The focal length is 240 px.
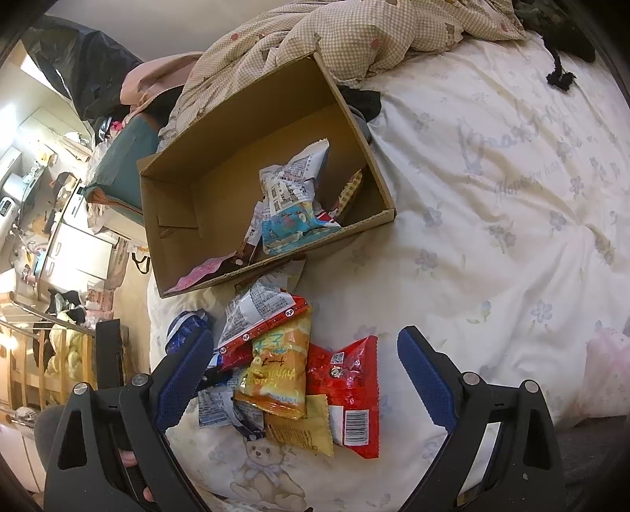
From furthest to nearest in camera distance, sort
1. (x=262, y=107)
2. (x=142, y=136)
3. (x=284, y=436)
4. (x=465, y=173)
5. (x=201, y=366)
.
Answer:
(x=142, y=136) → (x=262, y=107) → (x=465, y=173) → (x=284, y=436) → (x=201, y=366)

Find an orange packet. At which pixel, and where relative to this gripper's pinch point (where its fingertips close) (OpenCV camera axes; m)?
(278, 370), offset (-0.025, 0.058, 0.067)

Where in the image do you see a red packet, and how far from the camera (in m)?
(347,388), 0.173 m

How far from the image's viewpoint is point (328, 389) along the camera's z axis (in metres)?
0.177

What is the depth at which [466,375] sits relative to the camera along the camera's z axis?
0.219 feet

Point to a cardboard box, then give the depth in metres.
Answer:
(221,221), 0.340 metres

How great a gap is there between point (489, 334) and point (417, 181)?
0.175 metres

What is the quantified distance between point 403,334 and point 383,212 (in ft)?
0.312

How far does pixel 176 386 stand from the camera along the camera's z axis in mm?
72

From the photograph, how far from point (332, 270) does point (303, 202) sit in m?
0.084

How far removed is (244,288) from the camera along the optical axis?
258mm

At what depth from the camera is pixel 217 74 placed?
1.626ft

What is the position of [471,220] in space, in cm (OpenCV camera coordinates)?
(16.3, -4.1, 19.7)

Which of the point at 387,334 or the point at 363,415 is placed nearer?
the point at 363,415

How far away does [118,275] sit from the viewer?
1851 millimetres

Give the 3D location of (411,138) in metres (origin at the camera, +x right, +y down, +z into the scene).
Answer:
(0.133, -0.155, 0.257)

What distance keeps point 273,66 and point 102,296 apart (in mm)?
2387

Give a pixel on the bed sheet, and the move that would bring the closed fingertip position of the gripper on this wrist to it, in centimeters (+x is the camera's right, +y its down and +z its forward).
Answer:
(492, 197), offset (18.9, -10.2, 5.7)

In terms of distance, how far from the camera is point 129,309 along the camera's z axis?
1.495m

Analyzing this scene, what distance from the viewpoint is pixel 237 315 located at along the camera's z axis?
0.220 meters

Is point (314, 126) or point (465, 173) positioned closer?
point (465, 173)
